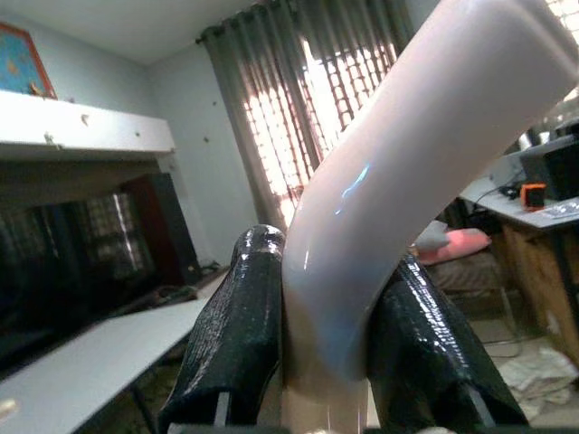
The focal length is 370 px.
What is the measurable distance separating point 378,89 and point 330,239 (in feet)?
0.095

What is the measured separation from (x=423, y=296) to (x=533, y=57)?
46mm

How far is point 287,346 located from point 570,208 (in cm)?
127.9

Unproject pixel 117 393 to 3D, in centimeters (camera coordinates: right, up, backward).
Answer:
(-40.1, -41.4, -84.5)

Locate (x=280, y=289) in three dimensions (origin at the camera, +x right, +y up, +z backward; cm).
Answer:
(-0.2, -1.4, -7.0)

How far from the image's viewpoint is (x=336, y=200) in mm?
65

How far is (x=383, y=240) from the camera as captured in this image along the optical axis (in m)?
0.064

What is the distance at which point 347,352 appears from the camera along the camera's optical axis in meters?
0.070

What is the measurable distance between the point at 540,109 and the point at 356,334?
0.053 metres

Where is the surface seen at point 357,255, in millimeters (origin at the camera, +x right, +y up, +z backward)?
(12, -7, -64)

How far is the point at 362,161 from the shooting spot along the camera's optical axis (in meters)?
0.063

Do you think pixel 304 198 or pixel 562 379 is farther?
pixel 562 379

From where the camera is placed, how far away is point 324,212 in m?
0.066

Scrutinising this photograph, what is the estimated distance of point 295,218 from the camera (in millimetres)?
73

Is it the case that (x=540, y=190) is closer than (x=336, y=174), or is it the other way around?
(x=336, y=174)

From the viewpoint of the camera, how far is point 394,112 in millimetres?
62

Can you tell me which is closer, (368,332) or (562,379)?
(368,332)

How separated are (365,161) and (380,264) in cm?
1.8

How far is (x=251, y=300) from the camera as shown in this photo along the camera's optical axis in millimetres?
64

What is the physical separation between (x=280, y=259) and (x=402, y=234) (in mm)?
25

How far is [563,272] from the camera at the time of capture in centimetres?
98.0
